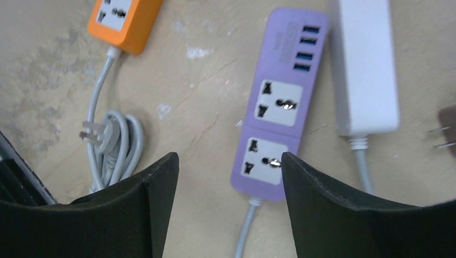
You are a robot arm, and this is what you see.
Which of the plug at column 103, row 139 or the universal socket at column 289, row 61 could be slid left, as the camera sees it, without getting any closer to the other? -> The plug
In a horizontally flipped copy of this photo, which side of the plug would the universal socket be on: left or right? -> Left
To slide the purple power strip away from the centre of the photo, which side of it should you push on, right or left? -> Left
